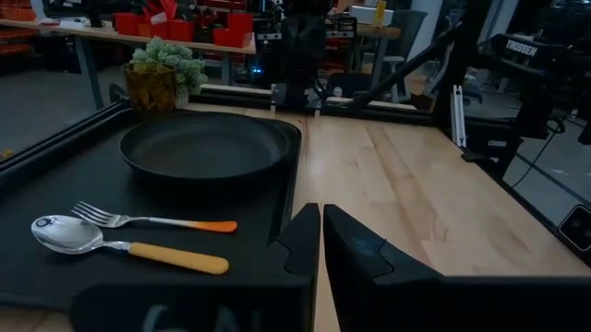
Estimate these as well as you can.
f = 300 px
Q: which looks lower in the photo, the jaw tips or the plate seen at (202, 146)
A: The jaw tips.
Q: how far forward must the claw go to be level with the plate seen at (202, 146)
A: 0.395 m.
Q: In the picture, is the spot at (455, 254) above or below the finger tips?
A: Below.
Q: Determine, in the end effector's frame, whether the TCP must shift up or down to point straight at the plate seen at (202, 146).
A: Down.
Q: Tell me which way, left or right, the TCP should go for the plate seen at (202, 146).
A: Left.
